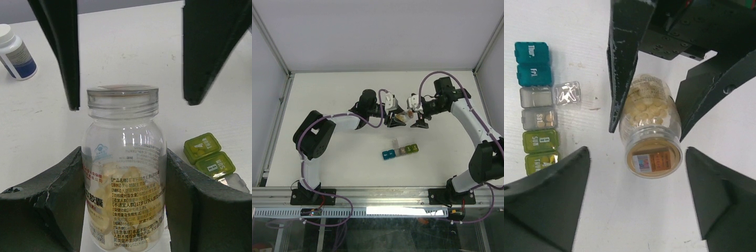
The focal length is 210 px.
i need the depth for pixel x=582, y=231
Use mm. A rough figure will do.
297
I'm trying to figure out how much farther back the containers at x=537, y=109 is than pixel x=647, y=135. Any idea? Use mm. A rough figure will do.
136
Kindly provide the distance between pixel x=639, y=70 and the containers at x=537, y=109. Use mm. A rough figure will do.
161
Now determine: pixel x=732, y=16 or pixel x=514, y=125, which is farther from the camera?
pixel x=514, y=125
